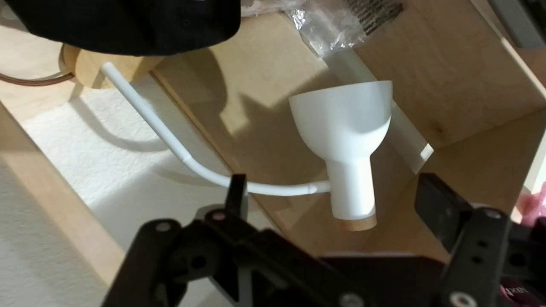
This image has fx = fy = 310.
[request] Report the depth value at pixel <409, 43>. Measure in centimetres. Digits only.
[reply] 58.0
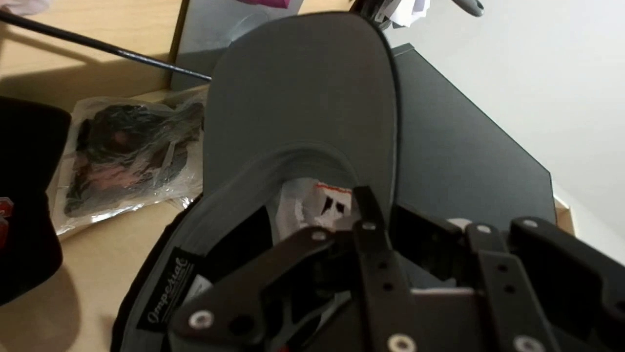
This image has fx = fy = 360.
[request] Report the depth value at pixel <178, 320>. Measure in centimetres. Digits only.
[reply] 8.4
